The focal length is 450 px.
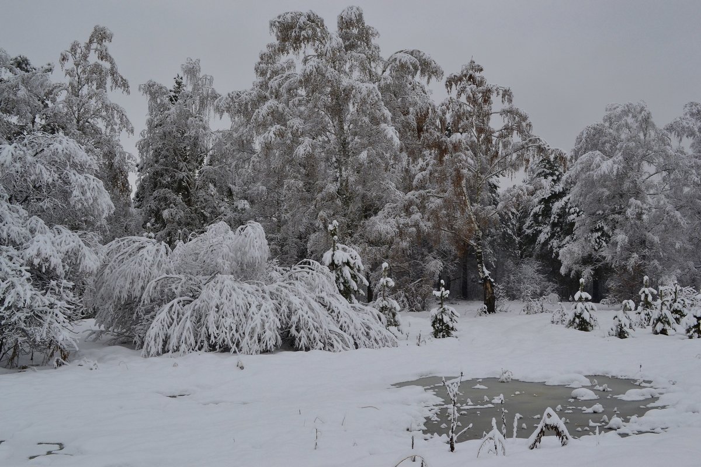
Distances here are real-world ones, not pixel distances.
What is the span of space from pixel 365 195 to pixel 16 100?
34.1 ft

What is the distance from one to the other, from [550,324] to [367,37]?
11.6 m

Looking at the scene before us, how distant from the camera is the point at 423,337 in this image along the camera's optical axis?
9984mm

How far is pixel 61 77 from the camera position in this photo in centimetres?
1405

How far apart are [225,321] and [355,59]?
37.0ft

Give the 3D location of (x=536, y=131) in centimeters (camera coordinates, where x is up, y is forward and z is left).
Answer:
(360, 1605, -657)

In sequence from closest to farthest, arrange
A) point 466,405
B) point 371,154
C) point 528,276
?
point 466,405 < point 371,154 < point 528,276

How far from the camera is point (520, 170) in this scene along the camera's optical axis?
16094 millimetres

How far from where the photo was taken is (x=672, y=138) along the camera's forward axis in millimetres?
19188

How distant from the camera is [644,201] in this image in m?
17.3

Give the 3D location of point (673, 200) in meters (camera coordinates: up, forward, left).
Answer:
(1.28, 17.69, -12.58)

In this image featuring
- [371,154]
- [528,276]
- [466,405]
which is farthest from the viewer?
[528,276]

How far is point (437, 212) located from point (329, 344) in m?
8.76

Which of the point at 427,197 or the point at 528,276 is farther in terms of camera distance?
the point at 528,276

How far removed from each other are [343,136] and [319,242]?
12.7 ft

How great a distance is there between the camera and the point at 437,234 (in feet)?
53.3

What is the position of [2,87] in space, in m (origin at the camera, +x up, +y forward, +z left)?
(3.53, 10.98, 8.40)

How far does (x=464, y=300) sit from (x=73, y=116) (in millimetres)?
20710

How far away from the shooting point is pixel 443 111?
1591 cm

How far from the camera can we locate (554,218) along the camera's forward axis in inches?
944

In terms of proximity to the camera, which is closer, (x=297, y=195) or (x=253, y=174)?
(x=297, y=195)

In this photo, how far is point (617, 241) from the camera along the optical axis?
665 inches

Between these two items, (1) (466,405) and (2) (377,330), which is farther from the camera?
(2) (377,330)
